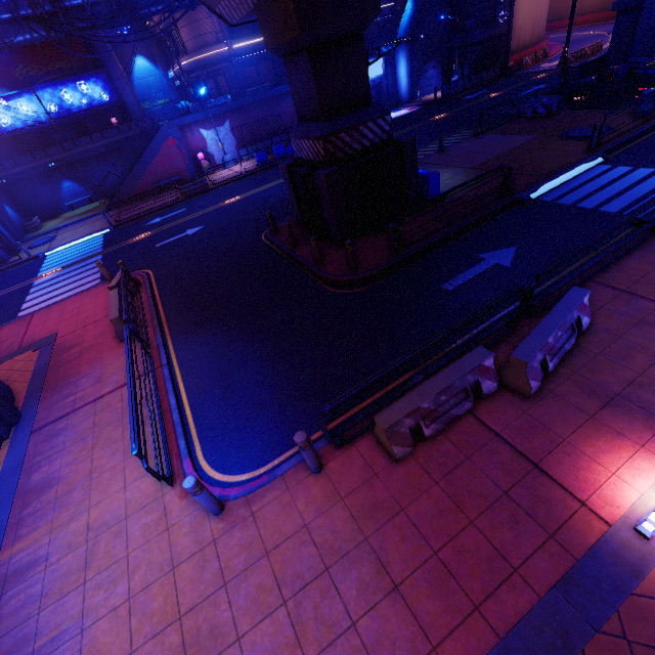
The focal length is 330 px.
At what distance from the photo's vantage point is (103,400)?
8.85 meters

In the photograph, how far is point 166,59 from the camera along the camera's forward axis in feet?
131

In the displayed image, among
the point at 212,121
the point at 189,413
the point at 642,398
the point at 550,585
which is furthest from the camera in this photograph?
the point at 212,121

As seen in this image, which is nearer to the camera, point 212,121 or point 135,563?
point 135,563

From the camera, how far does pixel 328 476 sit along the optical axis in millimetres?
5801

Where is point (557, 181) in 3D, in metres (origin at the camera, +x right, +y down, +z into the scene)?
(8.92, -5.66, 12.71)

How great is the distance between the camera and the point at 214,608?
470cm

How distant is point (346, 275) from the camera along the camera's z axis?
10.9 metres

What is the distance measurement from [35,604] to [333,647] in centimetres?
498

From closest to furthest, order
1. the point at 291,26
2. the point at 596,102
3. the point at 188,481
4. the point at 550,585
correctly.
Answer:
1. the point at 550,585
2. the point at 188,481
3. the point at 291,26
4. the point at 596,102

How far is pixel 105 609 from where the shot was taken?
16.5ft

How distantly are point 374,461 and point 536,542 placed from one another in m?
2.50

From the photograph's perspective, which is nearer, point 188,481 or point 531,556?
point 531,556

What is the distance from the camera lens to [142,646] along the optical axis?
4562mm

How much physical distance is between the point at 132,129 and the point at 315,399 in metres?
36.9

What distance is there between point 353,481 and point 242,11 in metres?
15.2

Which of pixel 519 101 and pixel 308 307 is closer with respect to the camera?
pixel 308 307

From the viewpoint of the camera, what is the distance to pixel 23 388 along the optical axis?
10.2 metres

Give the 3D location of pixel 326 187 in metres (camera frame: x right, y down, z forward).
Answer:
(-0.02, -4.80, 11.24)

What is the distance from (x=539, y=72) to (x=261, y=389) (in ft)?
139

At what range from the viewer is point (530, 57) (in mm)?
35844

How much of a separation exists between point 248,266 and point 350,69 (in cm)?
781

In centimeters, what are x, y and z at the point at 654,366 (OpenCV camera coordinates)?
(594, 72, 595)
